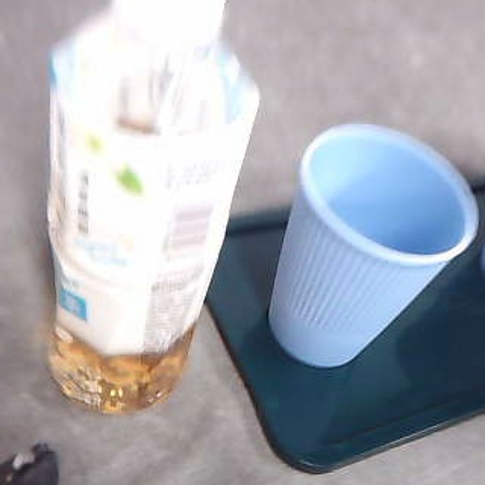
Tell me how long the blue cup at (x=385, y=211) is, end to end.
0.116 m.

